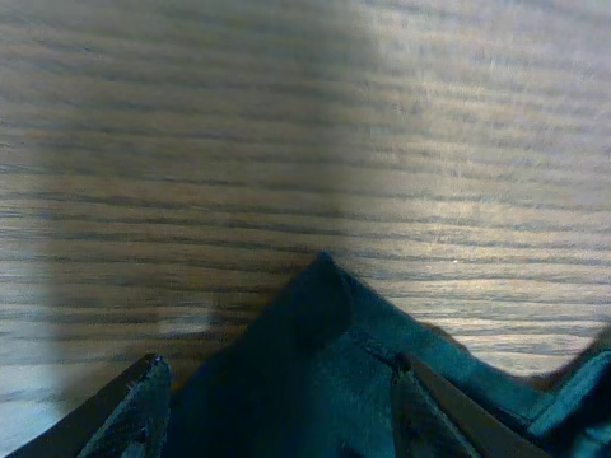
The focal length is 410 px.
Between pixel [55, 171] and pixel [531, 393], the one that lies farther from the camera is pixel [531, 393].
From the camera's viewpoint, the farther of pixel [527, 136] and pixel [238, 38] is pixel [527, 136].
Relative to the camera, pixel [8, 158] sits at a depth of 0.095m.
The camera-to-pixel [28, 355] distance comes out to 0.099m.
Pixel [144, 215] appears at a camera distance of 0.105m.
